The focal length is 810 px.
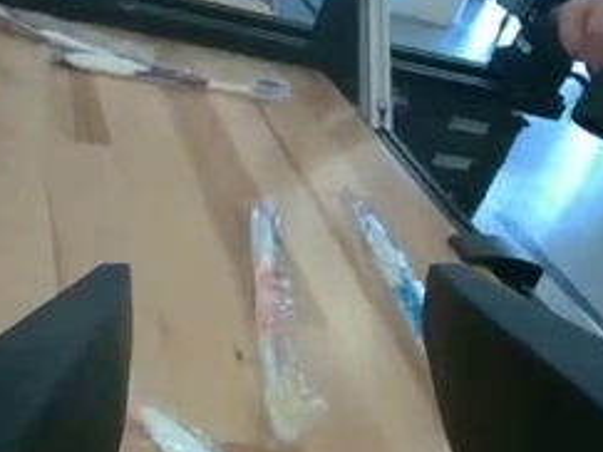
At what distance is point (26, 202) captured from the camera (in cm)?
39.8

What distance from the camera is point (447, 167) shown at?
85.4cm

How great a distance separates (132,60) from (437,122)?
0.345m

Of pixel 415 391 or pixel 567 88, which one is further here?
pixel 567 88

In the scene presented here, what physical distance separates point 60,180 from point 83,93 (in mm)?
123

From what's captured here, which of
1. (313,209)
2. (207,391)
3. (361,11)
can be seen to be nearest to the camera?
(207,391)

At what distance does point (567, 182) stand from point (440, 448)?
325.2cm

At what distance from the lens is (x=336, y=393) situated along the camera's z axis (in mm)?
363

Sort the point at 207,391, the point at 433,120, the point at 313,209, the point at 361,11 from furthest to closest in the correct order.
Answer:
1. the point at 433,120
2. the point at 361,11
3. the point at 313,209
4. the point at 207,391

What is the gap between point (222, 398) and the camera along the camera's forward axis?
0.333 metres

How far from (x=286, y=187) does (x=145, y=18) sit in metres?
0.244

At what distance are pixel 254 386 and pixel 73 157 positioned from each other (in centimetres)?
18.8

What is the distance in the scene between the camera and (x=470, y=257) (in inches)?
20.39

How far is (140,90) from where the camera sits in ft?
1.861

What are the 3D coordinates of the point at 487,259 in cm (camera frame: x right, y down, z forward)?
(11.5, 2.0, 52.1)

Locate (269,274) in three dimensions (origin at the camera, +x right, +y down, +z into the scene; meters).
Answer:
(-0.018, 0.024, 0.421)

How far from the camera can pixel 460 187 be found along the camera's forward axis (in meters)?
0.870

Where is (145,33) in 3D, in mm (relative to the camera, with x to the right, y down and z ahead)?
(-135, -165, 671)

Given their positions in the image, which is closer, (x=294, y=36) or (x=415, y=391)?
(x=415, y=391)

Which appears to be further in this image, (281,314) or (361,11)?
(361,11)

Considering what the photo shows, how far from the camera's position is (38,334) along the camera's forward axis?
7.9 centimetres

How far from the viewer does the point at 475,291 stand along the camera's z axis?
9.9 cm

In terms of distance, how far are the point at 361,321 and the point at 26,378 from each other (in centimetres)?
35.5
